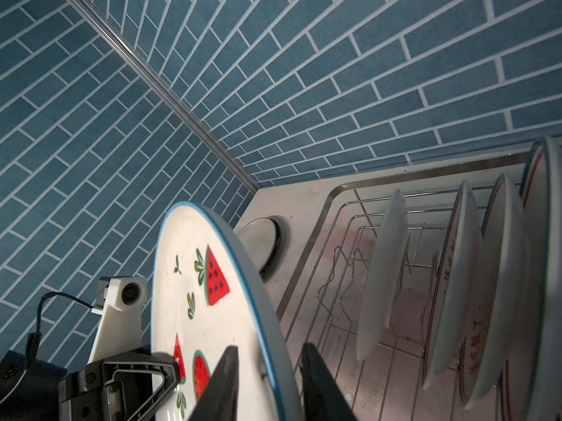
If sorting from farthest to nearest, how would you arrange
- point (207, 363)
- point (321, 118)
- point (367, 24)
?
point (321, 118), point (367, 24), point (207, 363)

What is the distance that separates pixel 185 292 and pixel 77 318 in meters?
0.68

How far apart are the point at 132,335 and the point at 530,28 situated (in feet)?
1.82

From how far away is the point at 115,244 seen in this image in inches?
25.65

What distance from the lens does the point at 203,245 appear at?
0.14 metres

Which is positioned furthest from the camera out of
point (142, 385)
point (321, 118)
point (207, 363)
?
point (321, 118)

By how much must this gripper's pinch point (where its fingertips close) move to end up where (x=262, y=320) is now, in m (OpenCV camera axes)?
(0.001, -0.020, -0.014)

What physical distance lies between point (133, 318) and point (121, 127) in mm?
640

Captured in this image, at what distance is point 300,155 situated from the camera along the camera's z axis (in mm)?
690

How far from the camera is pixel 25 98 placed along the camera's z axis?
1.792ft

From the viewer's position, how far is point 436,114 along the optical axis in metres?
0.43

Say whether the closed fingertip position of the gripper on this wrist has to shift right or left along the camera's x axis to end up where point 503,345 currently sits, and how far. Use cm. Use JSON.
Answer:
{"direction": "right", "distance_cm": 14.0}

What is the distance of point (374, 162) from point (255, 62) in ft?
1.12

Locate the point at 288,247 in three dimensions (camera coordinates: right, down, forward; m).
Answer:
(0.017, 0.086, 0.583)

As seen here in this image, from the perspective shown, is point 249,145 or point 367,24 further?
point 249,145

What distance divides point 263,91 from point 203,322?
54.4 cm

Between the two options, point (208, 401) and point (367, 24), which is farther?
point (367, 24)

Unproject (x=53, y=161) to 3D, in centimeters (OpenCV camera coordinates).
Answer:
(-58.2, -11.6, 57.4)

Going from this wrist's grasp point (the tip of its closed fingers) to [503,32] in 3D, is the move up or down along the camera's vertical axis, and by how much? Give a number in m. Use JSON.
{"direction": "up", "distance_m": 0.261}

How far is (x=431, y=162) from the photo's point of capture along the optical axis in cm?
48.4

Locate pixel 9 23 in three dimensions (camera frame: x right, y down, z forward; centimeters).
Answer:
(-63.8, -41.1, 53.6)

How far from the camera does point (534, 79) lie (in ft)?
1.12

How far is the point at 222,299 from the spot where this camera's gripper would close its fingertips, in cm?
3.9

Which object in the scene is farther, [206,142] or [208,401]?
[206,142]

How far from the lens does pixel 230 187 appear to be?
2.957 ft

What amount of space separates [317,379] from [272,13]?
0.52 metres

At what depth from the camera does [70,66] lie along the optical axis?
1.985 feet
